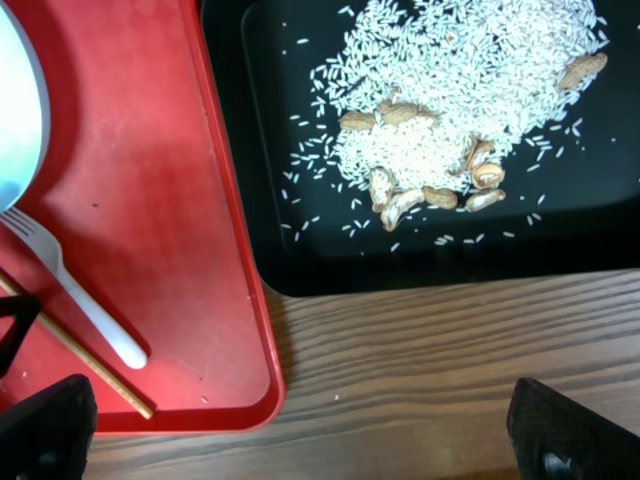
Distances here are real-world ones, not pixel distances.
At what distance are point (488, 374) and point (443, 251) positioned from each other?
10.2cm

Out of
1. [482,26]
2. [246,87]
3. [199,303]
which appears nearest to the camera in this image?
[482,26]

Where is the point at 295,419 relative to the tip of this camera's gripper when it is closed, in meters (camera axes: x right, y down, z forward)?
(-0.016, 0.113, 0.260)

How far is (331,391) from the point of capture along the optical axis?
1.117ft

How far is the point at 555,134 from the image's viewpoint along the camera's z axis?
25.6cm

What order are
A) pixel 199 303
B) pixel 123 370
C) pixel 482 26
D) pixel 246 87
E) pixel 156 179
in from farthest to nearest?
pixel 123 370 > pixel 199 303 > pixel 156 179 > pixel 246 87 > pixel 482 26

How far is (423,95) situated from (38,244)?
30.2 centimetres

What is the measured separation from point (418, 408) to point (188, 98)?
11.01 inches

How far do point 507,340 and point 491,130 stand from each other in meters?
0.15

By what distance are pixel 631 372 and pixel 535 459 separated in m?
0.28

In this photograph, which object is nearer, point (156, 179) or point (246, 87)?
point (246, 87)

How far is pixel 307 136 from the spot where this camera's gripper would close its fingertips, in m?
0.20

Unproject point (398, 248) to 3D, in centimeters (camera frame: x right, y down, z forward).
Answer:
(5.2, 0.6, 29.2)

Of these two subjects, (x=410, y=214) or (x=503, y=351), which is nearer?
(x=410, y=214)

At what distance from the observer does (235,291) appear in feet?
1.05

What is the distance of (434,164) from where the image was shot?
0.27 meters

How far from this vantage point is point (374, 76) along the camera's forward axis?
0.841 feet

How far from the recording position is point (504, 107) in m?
0.25

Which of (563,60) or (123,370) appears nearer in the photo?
(563,60)

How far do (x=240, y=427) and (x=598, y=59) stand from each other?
0.35 metres

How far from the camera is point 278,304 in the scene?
1.050 feet

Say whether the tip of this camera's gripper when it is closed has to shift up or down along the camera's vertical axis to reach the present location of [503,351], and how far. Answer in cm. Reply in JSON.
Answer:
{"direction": "down", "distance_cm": 4.4}

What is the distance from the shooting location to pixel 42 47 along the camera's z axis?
0.904 ft

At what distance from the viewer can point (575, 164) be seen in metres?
0.26

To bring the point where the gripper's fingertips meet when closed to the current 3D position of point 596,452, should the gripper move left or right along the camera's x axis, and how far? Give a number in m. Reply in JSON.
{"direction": "right", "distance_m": 0.048}

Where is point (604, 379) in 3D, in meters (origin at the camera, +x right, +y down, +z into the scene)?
(0.197, 0.096, 0.306)

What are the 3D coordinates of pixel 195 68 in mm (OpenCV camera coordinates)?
(-78, -108, 268)
